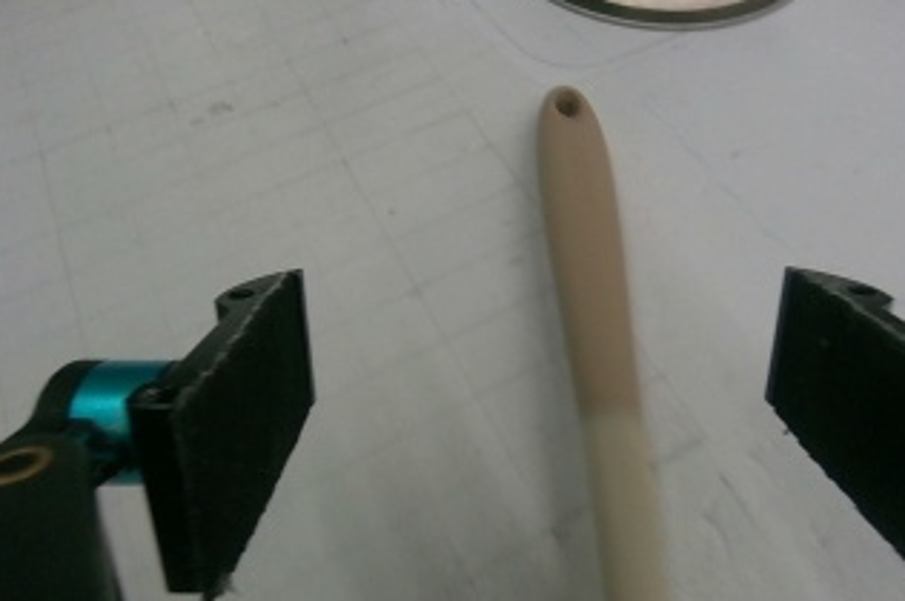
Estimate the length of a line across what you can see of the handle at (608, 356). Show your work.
Physical span ≈ 1.7 cm
Edge pixels: (572, 362), (635, 353)
Apparent span = √((635 - 572)² + (362 - 353)²) = 64 px
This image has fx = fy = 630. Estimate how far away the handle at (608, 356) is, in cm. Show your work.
Distance from the camera = focal length · physical span / apparent span = 630 · 1.7 / 64 = 16.7 cm
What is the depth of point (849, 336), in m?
0.082
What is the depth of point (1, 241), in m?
0.200
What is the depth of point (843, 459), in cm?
8.3
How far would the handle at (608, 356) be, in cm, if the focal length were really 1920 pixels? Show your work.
Distance from the camera = focal length · physical span / apparent span = 1920 · 1.7 / 64 = 51.0 cm
